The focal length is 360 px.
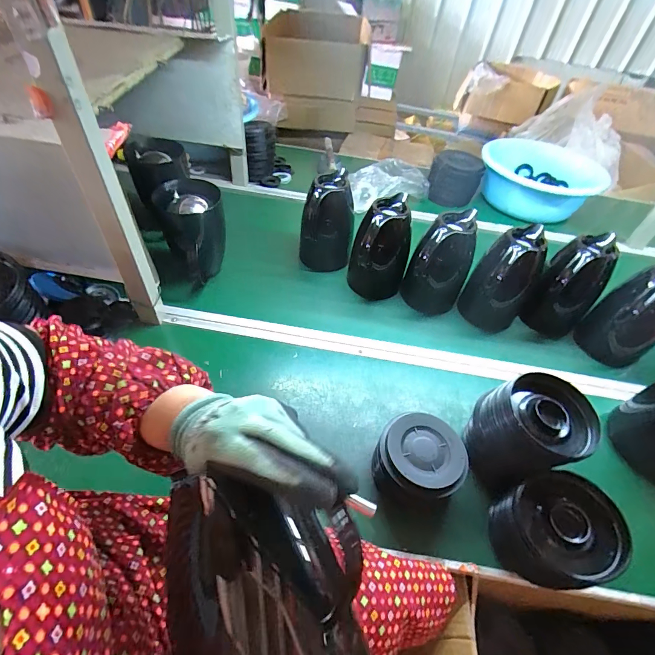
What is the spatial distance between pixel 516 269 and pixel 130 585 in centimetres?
77.8

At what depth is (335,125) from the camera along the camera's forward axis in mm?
1799

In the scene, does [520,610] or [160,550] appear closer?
[160,550]

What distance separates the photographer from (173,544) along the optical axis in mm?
282

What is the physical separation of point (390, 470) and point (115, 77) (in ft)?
2.64

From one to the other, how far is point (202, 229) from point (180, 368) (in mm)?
423

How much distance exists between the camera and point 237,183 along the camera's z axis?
1107 millimetres

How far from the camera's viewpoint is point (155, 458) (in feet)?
1.06

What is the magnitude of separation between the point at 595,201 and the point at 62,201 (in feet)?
4.43

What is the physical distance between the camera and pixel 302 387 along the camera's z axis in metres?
0.65

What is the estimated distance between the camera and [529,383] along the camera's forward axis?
50.8 cm

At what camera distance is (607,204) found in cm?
108.2

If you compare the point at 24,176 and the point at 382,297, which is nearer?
the point at 24,176

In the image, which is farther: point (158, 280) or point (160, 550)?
point (158, 280)

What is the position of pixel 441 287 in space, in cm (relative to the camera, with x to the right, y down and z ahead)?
(25.8, -9.1, 80.6)

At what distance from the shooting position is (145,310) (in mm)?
688

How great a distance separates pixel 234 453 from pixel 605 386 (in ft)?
2.56

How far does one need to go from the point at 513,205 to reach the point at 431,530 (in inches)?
40.45

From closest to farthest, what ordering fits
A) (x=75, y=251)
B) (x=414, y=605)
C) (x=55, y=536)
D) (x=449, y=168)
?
(x=55, y=536) < (x=414, y=605) < (x=75, y=251) < (x=449, y=168)

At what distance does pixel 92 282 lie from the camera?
0.71 m

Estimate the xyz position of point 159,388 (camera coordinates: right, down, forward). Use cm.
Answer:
(-15.2, 5.5, 32.3)

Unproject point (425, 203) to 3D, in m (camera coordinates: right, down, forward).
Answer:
(0.319, -0.404, 1.166)

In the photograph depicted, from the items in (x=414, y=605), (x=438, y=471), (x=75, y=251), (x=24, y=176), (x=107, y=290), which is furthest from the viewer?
(x=107, y=290)
